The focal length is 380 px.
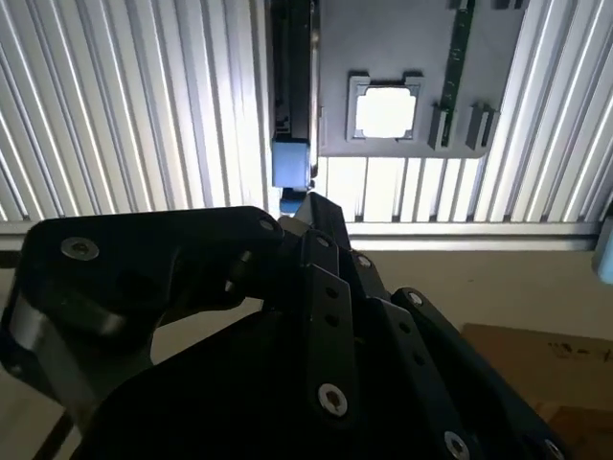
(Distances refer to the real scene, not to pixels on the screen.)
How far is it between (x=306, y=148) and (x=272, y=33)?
0.190 ft

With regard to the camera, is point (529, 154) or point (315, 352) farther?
point (529, 154)

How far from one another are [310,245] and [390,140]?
263 mm

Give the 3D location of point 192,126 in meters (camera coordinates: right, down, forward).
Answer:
(-0.106, -0.097, 0.355)

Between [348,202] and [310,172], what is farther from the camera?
[348,202]

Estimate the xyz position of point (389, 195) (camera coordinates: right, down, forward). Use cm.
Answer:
(8.6, -3.5, 38.9)

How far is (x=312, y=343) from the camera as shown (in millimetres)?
73

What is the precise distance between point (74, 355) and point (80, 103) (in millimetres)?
355

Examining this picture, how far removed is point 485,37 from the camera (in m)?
0.310

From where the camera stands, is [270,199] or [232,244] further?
[270,199]

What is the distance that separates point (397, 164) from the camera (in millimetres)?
372

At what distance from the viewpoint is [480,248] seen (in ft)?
1.384

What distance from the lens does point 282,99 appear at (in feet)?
0.641

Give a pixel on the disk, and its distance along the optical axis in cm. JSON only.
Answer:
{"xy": [292, 78], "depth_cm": 19.0}

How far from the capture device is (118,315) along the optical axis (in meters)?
0.064

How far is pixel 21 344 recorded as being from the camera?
0.236ft

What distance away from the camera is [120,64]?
1.086 feet

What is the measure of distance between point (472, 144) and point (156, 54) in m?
0.288
